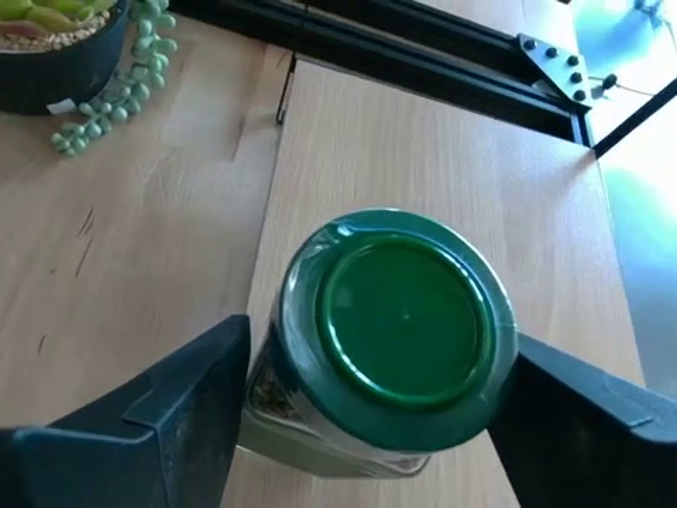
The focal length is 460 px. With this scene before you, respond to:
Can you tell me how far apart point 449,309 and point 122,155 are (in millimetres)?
221

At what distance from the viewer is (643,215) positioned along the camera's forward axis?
5.350ft

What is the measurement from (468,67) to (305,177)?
0.635ft

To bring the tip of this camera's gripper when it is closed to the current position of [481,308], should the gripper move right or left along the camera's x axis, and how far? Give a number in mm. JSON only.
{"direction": "right", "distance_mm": 21}

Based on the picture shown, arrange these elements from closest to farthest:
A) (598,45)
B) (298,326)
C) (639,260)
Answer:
(298,326), (639,260), (598,45)

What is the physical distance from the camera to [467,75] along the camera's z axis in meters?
0.34

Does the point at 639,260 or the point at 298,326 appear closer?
the point at 298,326

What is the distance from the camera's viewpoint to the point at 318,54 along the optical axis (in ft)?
1.06

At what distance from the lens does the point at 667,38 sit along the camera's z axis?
224.4 cm

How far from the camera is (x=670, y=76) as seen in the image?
208.8 centimetres

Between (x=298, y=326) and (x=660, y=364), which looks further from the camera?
(x=660, y=364)

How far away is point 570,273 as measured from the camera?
0.798 feet

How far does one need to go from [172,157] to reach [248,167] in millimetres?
43

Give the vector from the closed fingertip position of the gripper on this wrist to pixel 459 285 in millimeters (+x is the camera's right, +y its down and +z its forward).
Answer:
(17, -13, -22)

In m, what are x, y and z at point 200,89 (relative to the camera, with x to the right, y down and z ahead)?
(-0.086, -0.103, 0.281)

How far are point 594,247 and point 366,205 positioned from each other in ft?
0.44

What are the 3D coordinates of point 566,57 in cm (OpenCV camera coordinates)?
(18.4, -16.0, 37.7)

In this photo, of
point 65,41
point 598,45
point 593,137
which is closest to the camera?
point 65,41

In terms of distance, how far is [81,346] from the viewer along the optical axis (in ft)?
0.65

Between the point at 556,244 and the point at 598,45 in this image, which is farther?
the point at 598,45

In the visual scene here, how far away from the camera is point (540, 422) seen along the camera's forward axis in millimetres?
77

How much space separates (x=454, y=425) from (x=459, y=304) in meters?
0.02

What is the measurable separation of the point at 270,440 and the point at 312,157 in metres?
0.15

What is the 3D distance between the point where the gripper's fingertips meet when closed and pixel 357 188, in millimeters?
128

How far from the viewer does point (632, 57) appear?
6.783ft

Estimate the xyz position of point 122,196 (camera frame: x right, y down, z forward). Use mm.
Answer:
(-114, -30, 234)

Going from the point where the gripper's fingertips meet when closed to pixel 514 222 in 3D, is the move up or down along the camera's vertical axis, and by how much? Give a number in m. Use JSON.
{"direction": "up", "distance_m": 0.036}
